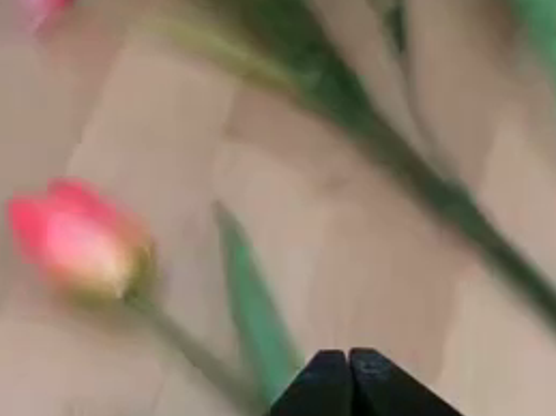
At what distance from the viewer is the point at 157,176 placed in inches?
9.73

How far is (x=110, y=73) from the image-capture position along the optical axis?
265 mm

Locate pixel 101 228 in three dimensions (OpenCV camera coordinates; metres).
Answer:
(-0.052, 0.006, 0.205)

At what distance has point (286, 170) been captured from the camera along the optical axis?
252 mm

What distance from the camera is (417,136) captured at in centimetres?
26.2

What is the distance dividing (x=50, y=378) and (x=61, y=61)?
121mm

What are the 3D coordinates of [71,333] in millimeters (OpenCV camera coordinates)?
(-66, 41, 220)

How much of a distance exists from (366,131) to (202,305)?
0.291ft

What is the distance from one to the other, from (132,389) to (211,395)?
0.025m

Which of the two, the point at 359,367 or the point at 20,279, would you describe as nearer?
the point at 359,367

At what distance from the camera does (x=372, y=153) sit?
0.845ft

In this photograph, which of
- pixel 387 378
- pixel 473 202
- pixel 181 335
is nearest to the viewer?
pixel 387 378

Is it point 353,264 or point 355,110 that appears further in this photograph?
point 355,110

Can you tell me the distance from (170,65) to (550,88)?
147mm

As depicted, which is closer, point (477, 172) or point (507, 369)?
point (507, 369)

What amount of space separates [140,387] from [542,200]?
156 millimetres

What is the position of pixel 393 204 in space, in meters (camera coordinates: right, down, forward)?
(0.041, -0.001, 0.249)

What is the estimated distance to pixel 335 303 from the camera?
23.1 cm

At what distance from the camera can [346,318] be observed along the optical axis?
0.229 m

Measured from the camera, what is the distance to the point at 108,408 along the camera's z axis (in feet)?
0.690

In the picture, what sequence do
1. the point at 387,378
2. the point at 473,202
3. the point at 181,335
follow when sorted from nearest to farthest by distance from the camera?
the point at 387,378
the point at 181,335
the point at 473,202

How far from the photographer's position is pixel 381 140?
259 mm

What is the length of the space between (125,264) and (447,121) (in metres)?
0.135
